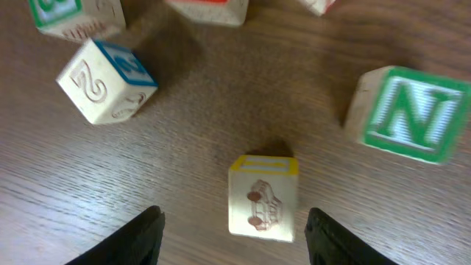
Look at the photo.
Query: I'm curious, is the pale block at 107,83 narrower than 59 millimetres? Reply YES or NO.
Result: YES
Query: Where the blue-marked end cube at 120,55 currently is, that's where the pale block at 107,83 should go; what's the move in the camera's left/right, up/down and forward/back directions? A rough figure will do.
Result: 2 millimetres to the right, 16 millimetres up, 9 millimetres forward
